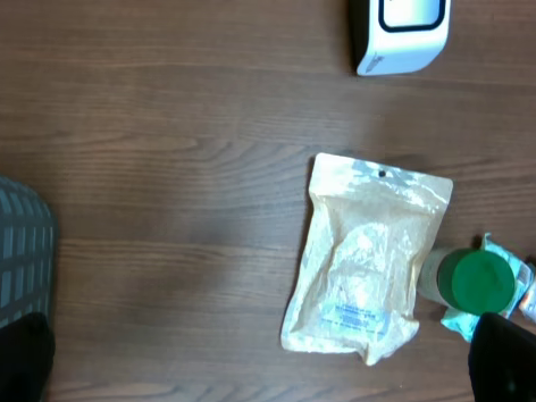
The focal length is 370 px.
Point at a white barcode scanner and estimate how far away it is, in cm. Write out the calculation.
Pixel: (400, 27)
Endpoints: (352, 38), (446, 38)
Size in pixels = 446 - 352 = 94 px
True size ≈ 9.9 cm
Depth = focal length · true size / size in pixels = 370 · 9.9 / 94 = 39.0 cm
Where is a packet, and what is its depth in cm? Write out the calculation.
Pixel: (379, 202)
Endpoints: (347, 352), (385, 166)
Size in pixels = √((385 - 347)² + (352 - 166)²) = 190 px
True size ≈ 21.7 cm
Depth = focal length · true size / size in pixels = 370 · 21.7 / 190 = 42.3 cm
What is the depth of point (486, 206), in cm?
45.2
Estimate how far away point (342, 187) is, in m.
0.425
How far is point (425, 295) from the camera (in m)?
0.428
